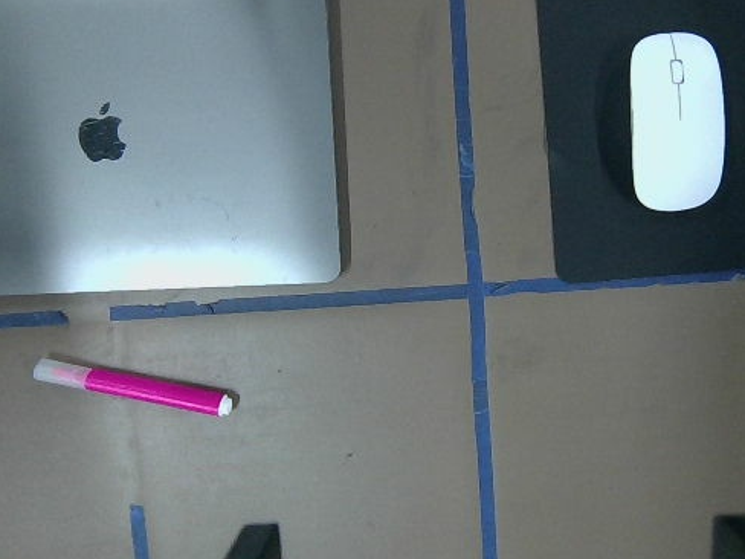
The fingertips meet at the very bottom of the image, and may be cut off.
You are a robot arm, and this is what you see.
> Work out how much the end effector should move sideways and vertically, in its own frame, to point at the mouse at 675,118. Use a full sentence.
It's 5.3 inches right and 5.2 inches up in the gripper's frame.
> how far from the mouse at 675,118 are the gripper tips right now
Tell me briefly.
The mouse at 675,118 is 13.9 inches away.
